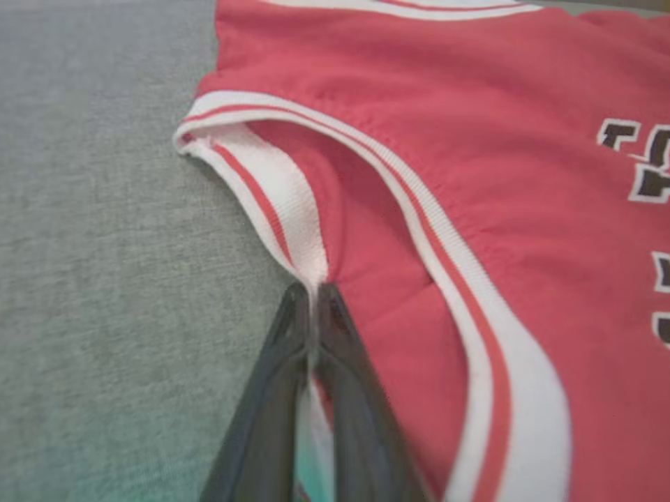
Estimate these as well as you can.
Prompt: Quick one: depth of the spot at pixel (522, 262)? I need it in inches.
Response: 4.4

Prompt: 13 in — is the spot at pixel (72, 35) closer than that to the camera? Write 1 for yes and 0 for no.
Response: 1

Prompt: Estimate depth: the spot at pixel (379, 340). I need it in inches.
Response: 3.7

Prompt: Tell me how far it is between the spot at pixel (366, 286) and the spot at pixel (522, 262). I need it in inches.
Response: 2.0

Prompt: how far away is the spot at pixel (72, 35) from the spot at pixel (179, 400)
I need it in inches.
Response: 6.2

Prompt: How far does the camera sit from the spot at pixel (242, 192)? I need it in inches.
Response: 4.1

